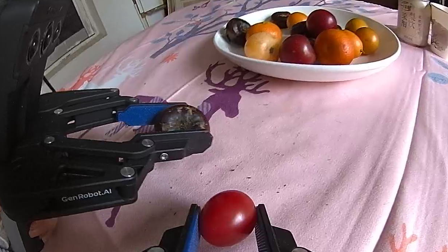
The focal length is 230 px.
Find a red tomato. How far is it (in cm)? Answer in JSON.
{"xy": [228, 215], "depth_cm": 10.6}
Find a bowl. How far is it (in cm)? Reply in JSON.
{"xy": [364, 66], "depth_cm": 17.0}
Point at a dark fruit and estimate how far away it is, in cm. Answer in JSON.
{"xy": [236, 29], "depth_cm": 27.5}
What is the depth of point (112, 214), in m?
0.165
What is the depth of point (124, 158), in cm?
11.4
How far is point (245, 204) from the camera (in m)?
0.111
